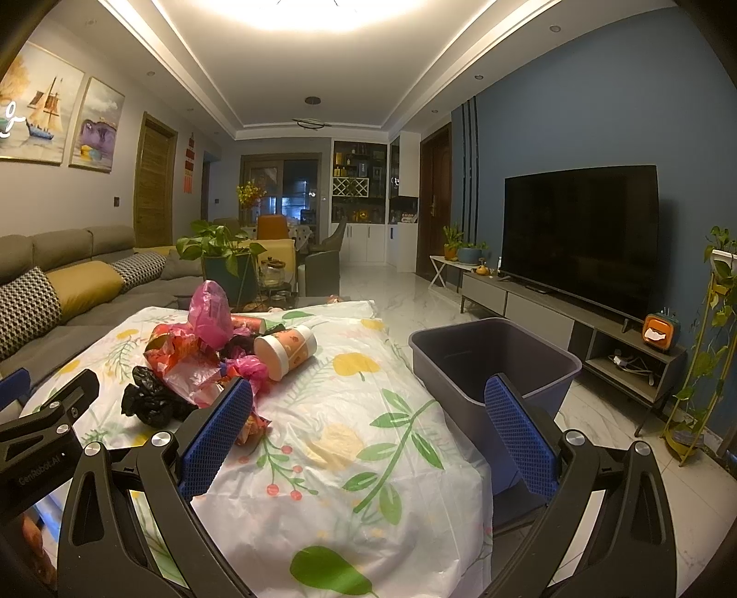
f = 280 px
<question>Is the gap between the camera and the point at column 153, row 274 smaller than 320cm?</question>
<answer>yes</answer>
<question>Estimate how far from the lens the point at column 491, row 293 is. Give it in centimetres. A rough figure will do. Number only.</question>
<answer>197</answer>
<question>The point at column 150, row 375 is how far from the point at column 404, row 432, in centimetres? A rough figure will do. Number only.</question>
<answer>33</answer>
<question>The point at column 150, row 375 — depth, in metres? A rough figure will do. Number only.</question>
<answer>0.28</answer>
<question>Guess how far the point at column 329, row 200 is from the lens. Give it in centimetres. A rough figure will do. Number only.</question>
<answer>480</answer>
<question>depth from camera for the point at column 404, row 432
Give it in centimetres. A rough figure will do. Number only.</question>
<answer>30</answer>
